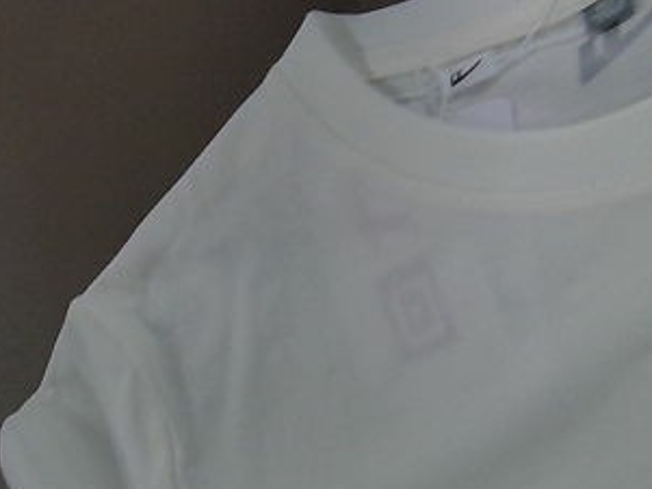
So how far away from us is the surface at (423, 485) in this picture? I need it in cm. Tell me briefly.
Roughly 30.6 centimeters.

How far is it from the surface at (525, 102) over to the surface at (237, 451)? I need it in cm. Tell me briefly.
Estimated: 14.6 centimeters.

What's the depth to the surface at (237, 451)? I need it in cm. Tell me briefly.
33.3 centimeters from the camera.

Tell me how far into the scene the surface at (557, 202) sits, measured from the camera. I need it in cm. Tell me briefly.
Approximately 31.5 centimeters.

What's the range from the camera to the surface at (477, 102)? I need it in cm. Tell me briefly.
Somewhere near 33.4 centimeters.

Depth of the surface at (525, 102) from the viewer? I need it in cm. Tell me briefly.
The surface at (525, 102) sits about 32.8 centimeters away.

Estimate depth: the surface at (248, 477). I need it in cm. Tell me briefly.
Roughly 32.9 centimeters.

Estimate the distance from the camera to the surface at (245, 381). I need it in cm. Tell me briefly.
It's about 33.8 centimeters away.

